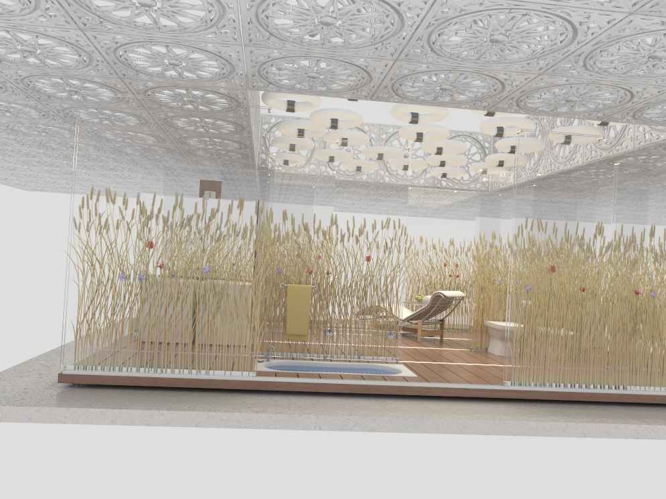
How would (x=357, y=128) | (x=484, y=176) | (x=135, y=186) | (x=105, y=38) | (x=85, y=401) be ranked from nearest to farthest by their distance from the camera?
1. (x=105, y=38)
2. (x=85, y=401)
3. (x=135, y=186)
4. (x=484, y=176)
5. (x=357, y=128)

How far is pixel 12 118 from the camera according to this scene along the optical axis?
7.86 m

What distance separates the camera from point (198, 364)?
5.66m

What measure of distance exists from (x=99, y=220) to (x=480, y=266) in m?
5.26

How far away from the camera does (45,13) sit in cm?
424

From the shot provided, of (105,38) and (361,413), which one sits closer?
(105,38)

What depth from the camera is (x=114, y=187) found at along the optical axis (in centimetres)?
560

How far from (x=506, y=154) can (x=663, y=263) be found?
4083 millimetres

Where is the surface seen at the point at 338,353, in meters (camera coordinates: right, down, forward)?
(0.06, 1.24, 7.07)

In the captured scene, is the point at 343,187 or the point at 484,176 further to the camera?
the point at 484,176

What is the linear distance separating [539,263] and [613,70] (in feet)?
6.69

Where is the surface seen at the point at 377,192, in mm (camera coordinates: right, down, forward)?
(532, -684, 7147)

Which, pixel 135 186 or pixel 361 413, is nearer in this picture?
pixel 361 413

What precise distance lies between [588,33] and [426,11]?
3.75ft

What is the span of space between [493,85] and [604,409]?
339cm

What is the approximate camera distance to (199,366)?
223 inches

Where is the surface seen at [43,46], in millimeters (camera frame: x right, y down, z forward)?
(-2392, -1680, 4938)

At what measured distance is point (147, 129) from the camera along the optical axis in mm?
5640

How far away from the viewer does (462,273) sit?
11.1 meters

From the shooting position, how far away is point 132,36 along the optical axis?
460 cm

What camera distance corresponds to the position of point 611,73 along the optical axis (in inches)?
189

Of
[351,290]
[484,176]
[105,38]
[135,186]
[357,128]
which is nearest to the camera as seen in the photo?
[105,38]

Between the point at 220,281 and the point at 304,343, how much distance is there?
67.4 inches
